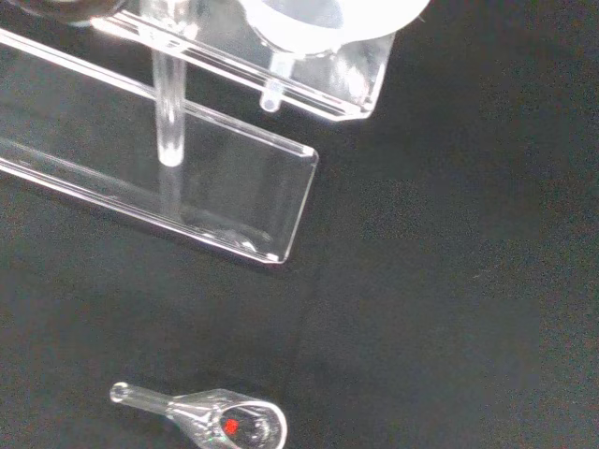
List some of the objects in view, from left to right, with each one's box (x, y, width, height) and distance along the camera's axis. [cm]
- clear acrylic rack: [0, 29, 318, 235]; 40.1 cm
- clear acrylic rack: [93, 0, 301, 121]; 24.1 cm
- clear glass flask: [110, 383, 177, 66]; 35.0 cm

